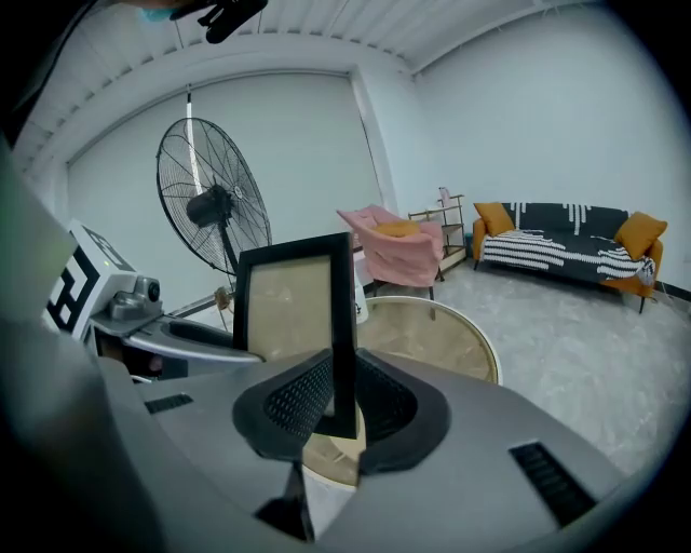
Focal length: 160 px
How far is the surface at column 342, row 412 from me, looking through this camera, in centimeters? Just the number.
10.1
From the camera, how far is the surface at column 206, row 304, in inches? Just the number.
48.7
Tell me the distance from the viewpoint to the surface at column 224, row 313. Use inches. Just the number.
44.3
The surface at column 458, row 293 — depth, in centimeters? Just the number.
127.0
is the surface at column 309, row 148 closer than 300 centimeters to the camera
yes
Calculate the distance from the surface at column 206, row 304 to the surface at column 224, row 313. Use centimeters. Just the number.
33.0
